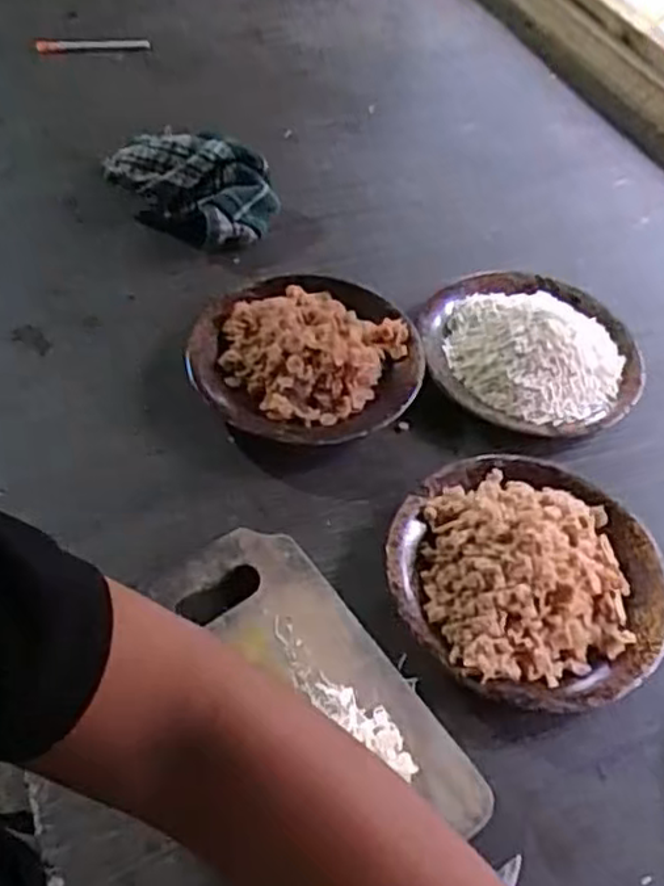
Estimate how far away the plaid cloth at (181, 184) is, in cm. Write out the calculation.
Edges: (110, 154), (270, 223)
Real span ≈ 17.0 cm
Apparent span = √((270 - 110)² + (223 - 154)²) = 174 px
Focal length ≈ 820 px
Depth = focal length · real span / apparent span = 820 · 17.0 / 174 = 80.1 cm
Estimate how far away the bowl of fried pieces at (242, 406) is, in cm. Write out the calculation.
Edges: (184, 360), (424, 360)
Real span ≈ 19.8 cm
Apparent span = 424 - 184 = 240 px
Depth = focal length · real span / apparent span = 820 · 19.8 / 240 = 67.7 cm
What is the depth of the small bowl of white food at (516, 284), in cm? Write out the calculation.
Edges: (415, 315), (643, 392)
Real span ≈ 20.1 cm
Apparent span = √((643 - 415)² + (392 - 315)²) = 241 px
Depth = focal length · real span / apparent span = 820 · 20.1 / 241 = 68.4 cm
